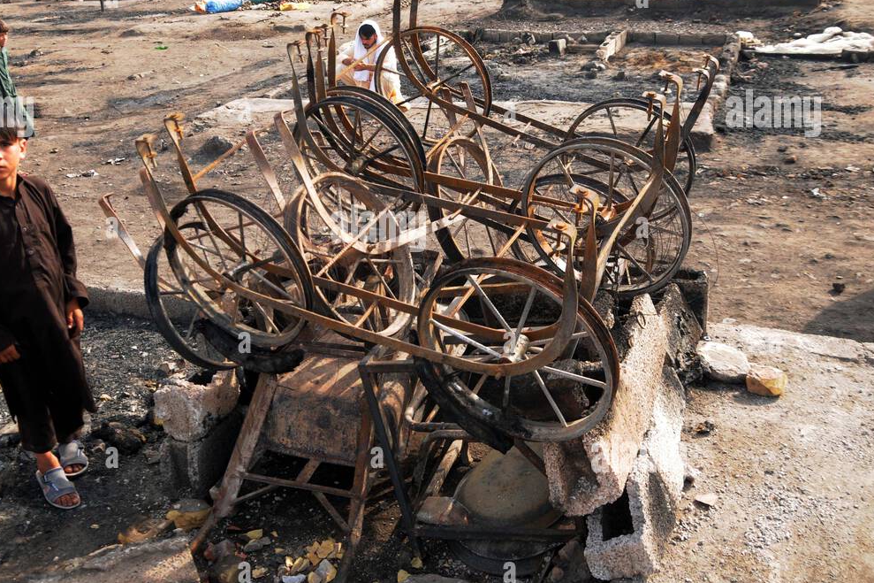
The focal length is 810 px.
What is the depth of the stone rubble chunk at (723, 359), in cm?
409.0
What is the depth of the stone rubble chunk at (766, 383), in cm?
393.9
